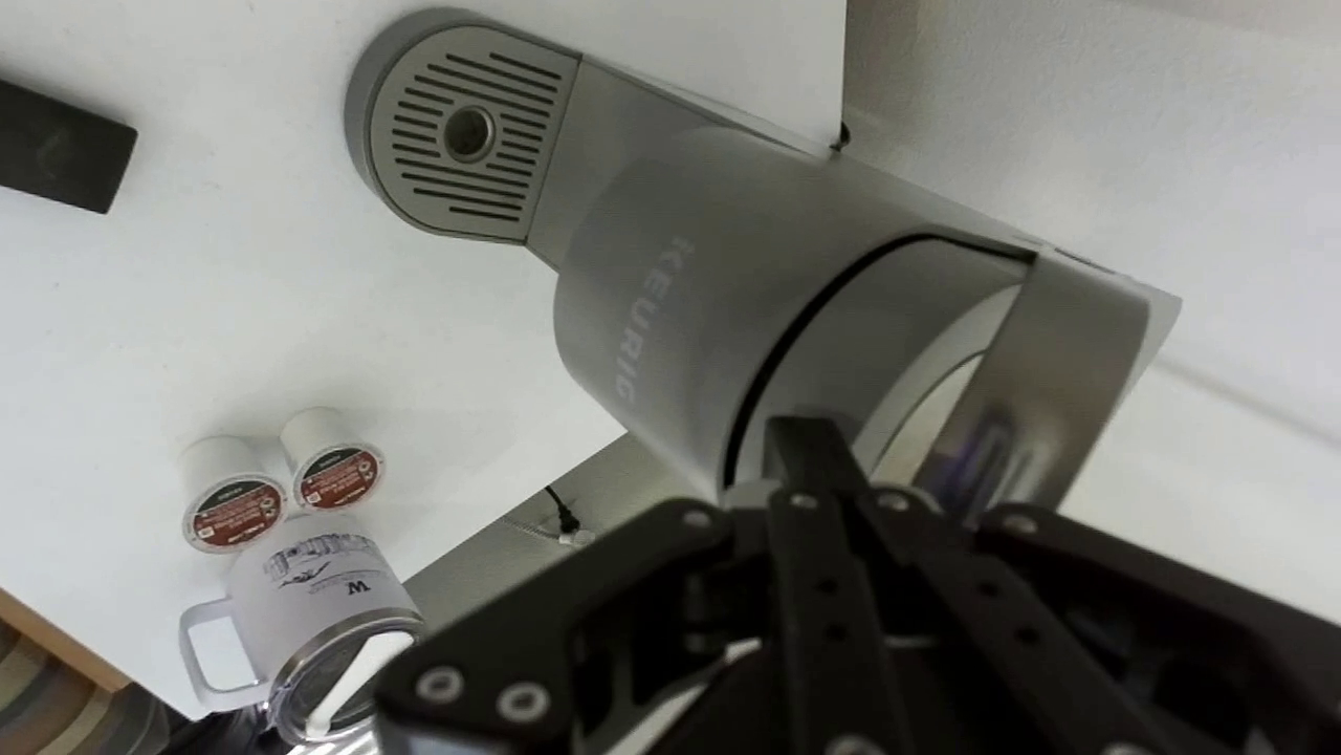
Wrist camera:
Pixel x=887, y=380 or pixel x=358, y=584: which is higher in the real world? It's pixel x=887, y=380.
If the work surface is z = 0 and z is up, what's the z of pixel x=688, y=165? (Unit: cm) Its height is 20.2 cm.
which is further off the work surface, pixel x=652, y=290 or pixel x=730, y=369 It's pixel x=730, y=369.
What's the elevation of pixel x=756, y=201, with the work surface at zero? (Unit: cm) Its height is 23.6 cm.
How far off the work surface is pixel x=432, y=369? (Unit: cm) Its height is 0.0 cm.
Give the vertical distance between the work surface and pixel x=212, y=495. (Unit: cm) Its height is 4.7 cm.
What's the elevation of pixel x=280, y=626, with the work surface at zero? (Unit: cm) It's 7.7 cm up.
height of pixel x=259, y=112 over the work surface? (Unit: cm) It's 0.0 cm up.
